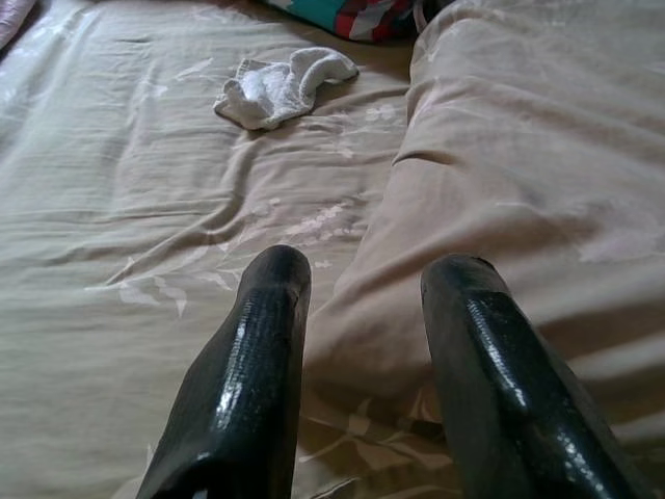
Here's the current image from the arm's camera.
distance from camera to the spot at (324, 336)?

24.9 centimeters.

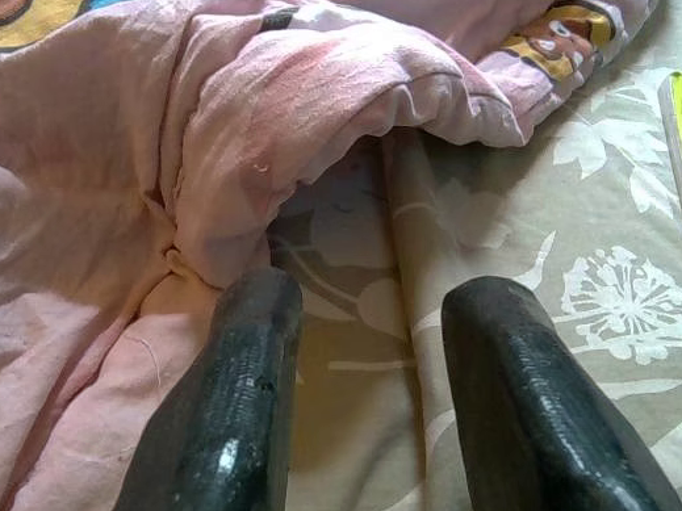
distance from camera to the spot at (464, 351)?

9.0 centimeters.

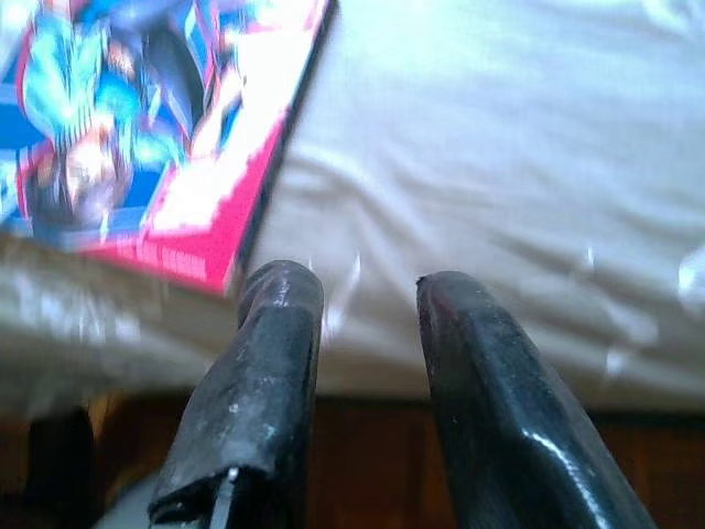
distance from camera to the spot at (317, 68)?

27.0 centimeters.

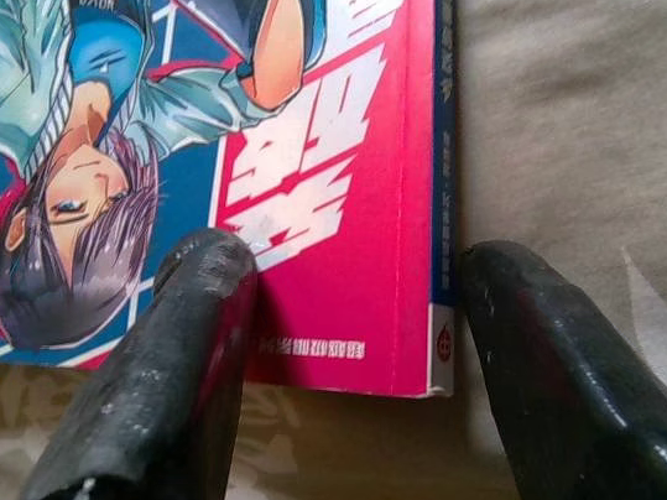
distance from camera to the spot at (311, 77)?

10.9 centimeters.

